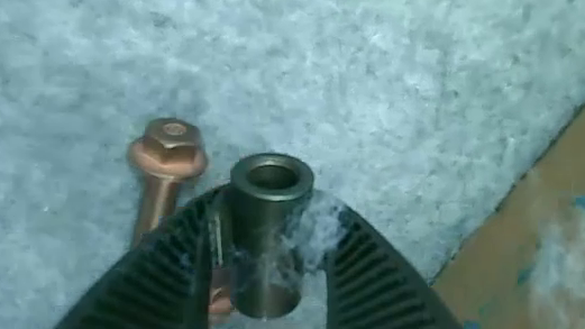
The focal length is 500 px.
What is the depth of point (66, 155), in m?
0.142
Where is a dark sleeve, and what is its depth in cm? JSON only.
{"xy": [265, 230], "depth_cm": 10.6}
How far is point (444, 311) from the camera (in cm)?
8.8
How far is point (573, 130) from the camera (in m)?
0.136
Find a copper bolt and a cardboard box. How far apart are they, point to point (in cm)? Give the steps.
Copper bolt: pixel (164, 164), depth ≈ 12.6 cm
Cardboard box: pixel (581, 210), depth ≈ 11.8 cm
Difference across the image ≈ 9.9 cm
Depth difference = 12.6 - 11.8 = 0.8 cm
Total distance = √(difference across the image² + depth difference²) = √(9.9² + 0.8²) = 9.9 cm
